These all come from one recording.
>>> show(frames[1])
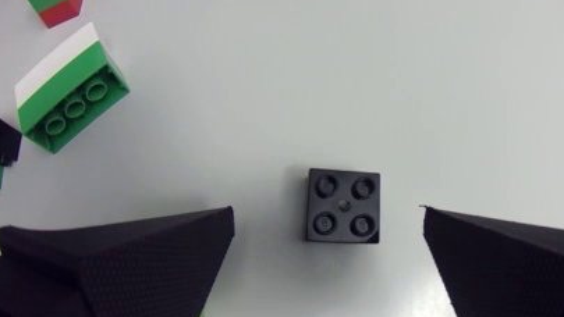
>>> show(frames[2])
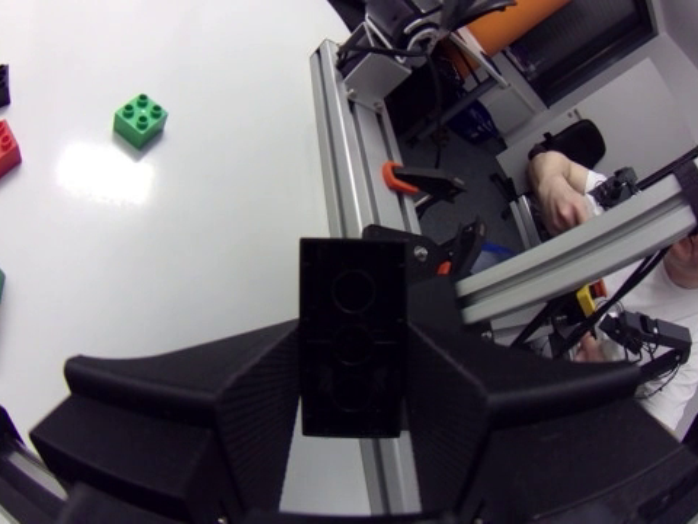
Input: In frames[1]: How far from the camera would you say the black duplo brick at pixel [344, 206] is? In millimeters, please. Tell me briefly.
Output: The depth is 130mm.
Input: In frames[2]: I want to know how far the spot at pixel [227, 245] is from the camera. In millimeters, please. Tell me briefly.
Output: I'd say 223mm.
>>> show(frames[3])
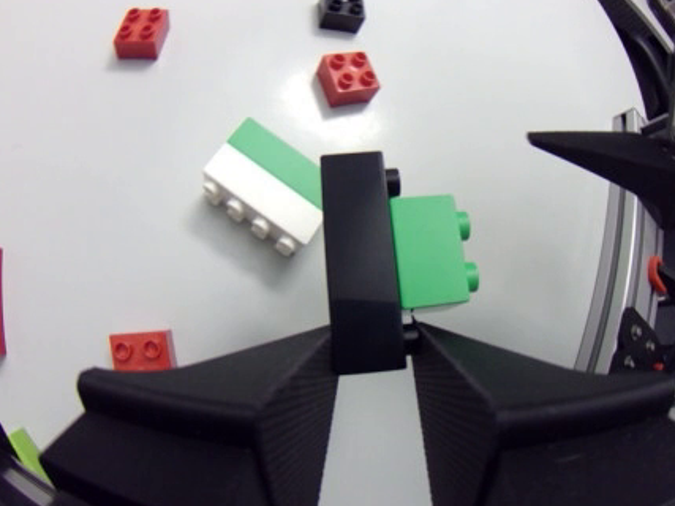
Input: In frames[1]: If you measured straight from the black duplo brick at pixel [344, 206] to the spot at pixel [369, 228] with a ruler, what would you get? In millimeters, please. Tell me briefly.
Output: About 14mm, straight-line.
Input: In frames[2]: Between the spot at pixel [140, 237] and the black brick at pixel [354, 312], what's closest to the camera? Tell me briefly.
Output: Closer: the black brick at pixel [354, 312]
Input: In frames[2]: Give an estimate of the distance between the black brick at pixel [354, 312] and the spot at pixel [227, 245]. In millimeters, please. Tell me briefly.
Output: I get 155mm.
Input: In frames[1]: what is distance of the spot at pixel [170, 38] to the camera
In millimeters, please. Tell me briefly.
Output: Around 176mm.
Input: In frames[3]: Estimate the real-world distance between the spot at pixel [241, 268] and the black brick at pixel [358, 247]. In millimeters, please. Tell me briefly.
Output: They're about 101mm apart.
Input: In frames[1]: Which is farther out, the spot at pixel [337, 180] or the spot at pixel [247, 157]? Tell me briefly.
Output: The spot at pixel [247, 157], it's more distant.
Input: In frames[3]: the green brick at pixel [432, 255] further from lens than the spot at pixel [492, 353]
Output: yep
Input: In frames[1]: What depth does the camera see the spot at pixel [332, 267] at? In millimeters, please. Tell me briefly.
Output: It's 141mm away.
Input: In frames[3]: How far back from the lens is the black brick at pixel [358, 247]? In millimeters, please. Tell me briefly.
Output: Roughly 110mm.
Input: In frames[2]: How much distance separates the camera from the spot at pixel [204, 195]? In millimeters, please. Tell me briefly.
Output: Somewhere near 224mm.
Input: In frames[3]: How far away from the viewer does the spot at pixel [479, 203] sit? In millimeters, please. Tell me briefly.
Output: Around 246mm.
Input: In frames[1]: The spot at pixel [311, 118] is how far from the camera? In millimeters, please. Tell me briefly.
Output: 161mm.
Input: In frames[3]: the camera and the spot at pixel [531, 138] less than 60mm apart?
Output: nope
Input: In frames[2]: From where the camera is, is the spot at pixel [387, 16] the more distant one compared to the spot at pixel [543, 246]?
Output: yep
